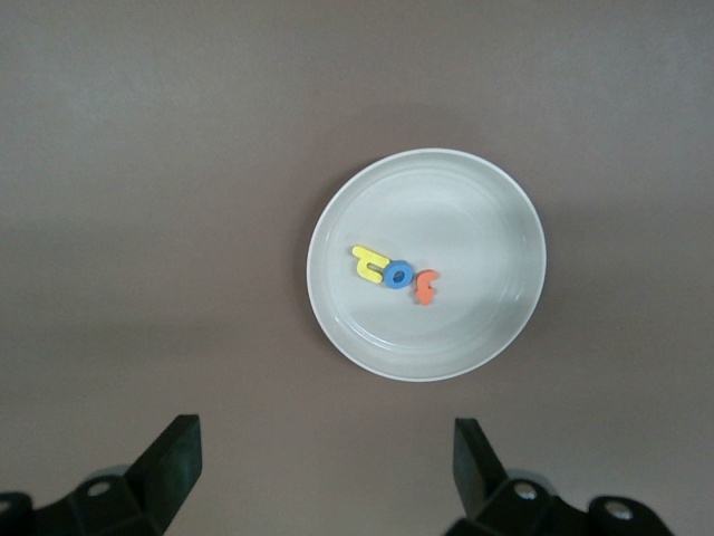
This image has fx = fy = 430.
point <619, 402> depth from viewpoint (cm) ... 42.6
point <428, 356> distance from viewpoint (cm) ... 39.0
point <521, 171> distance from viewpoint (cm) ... 36.2
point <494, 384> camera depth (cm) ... 41.3
